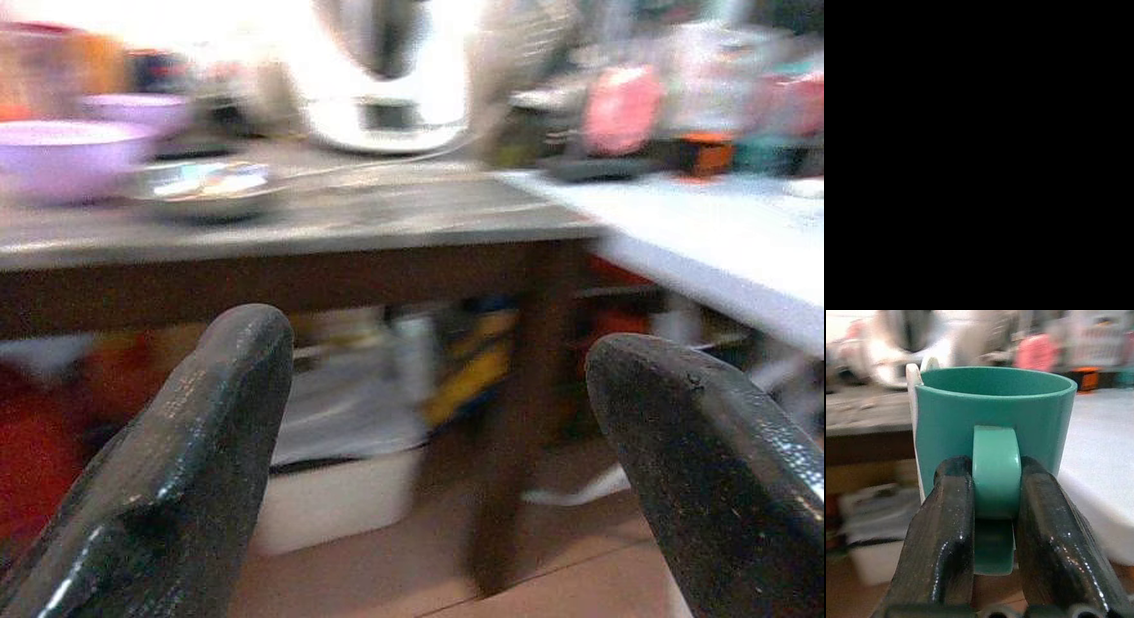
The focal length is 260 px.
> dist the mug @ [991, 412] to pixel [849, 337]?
116.1 centimeters
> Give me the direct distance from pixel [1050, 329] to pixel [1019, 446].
109.9 centimeters
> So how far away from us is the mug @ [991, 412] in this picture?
8.8 centimeters
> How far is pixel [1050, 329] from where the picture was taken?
102.8 centimeters
